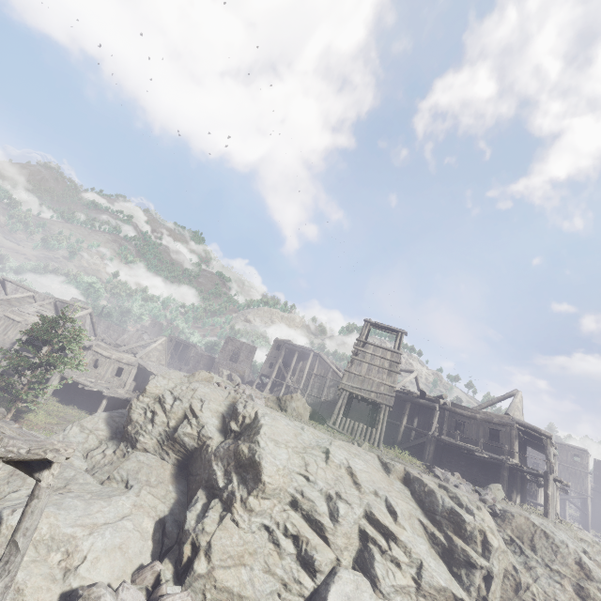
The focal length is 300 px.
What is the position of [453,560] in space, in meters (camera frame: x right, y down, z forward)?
(5.82, 9.91, 11.47)

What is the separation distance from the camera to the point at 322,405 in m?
40.0

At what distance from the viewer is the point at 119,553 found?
9.66m

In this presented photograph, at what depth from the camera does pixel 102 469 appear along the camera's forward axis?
44.0 ft

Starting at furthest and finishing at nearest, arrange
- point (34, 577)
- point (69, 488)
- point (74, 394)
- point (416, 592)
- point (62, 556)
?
point (74, 394) > point (69, 488) > point (416, 592) > point (62, 556) > point (34, 577)

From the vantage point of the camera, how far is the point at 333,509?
1119cm

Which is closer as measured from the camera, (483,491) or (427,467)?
(483,491)

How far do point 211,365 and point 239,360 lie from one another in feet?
18.7

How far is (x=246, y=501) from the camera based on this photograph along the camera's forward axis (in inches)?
422

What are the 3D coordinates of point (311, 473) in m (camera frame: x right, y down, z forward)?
(0.43, 6.92, 12.01)

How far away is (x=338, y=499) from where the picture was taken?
11.4m

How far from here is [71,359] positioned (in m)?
19.8

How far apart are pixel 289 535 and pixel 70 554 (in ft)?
21.8

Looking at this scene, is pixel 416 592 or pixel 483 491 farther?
pixel 483 491

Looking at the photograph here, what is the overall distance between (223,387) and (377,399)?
10312mm

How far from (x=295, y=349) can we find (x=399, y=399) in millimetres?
19410

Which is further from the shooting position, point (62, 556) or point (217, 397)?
point (217, 397)

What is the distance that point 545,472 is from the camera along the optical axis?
18.4 m

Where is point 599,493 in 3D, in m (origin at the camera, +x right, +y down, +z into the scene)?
(51.35, 33.13, 51.59)

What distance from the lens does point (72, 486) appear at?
1180cm

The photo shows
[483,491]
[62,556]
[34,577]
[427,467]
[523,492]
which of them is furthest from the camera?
[523,492]

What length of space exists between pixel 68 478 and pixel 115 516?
3.22m

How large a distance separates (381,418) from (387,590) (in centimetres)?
1034
